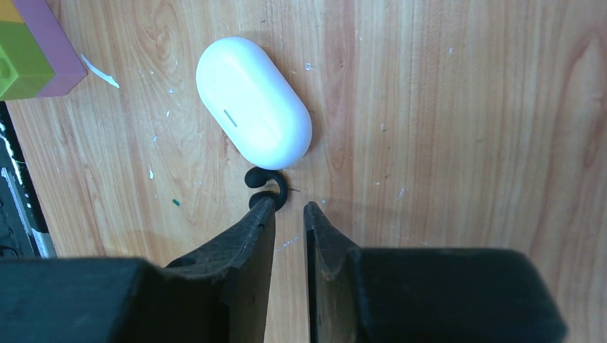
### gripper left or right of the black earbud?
right

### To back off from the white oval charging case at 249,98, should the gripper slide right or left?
right

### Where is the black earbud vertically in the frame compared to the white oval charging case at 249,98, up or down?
down

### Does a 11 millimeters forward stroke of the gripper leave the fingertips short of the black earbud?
yep

